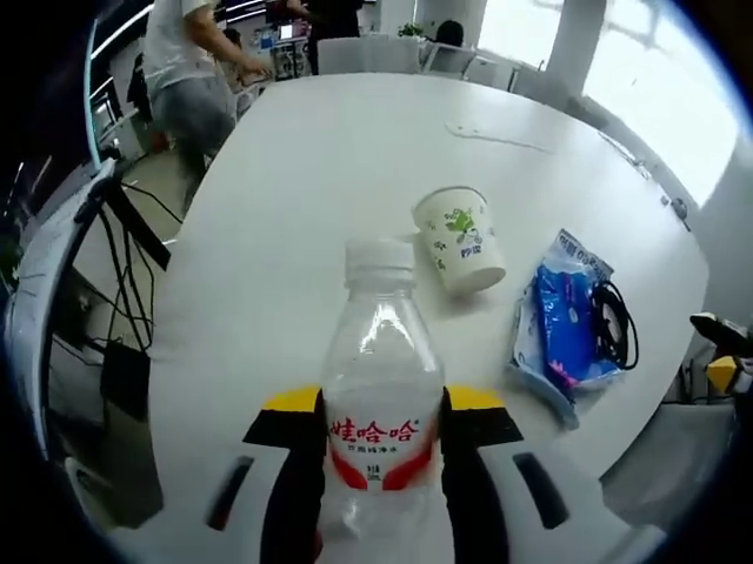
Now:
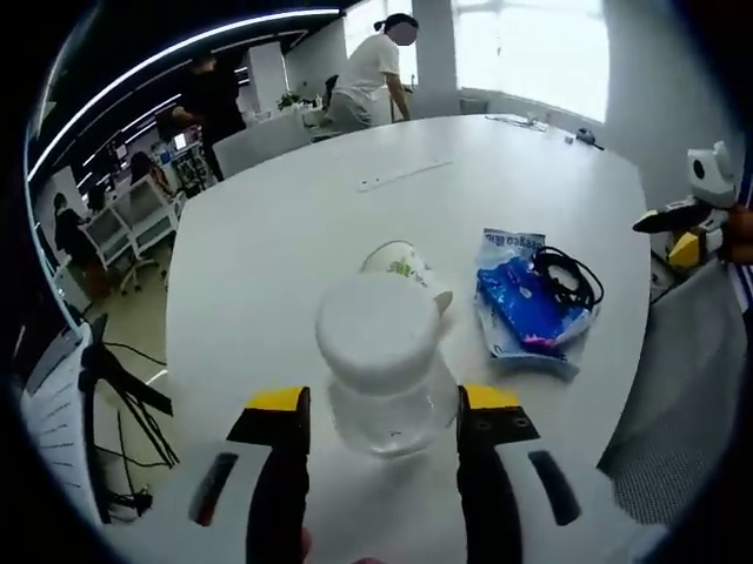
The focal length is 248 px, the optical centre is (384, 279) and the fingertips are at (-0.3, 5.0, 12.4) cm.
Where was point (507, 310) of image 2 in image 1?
[549, 323]
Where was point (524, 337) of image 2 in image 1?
[551, 361]
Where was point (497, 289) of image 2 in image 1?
[550, 295]
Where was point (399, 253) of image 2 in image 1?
[468, 202]
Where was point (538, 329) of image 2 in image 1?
[567, 361]
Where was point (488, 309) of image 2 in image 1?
[531, 311]
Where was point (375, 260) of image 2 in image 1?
[439, 199]
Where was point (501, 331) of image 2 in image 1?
[533, 342]
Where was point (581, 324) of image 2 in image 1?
[605, 382]
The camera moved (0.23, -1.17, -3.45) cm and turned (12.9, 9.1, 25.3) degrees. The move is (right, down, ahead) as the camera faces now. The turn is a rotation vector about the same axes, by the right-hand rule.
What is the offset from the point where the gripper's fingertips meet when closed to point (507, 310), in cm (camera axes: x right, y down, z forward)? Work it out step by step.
Match in image 1: (549, 323)
Lens distortion: too large to triangulate
Depth ≈ 23.7 cm
Right of the camera ≈ 13.0 cm
Down from the camera ≈ 3.3 cm
From the fingertips = (right, down, depth) - fingertips = (13.0, 3.3, 23.7) - (-0.3, 5.0, 12.4) = (13.3, -1.7, 11.3) cm
Is that point where the fingertips would close? no
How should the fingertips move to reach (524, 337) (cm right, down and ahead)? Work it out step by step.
Match in image 1: (551, 361)
Lens distortion: too large to triangulate
Depth ≈ 21.3 cm
Right of the camera ≈ 13.9 cm
Down from the camera ≈ 5.8 cm
From the fingertips = (right, down, depth) - fingertips = (13.9, 5.8, 21.3) - (-0.3, 5.0, 12.4) = (14.2, 0.8, 8.9) cm
Is that point where the fingertips would close? no
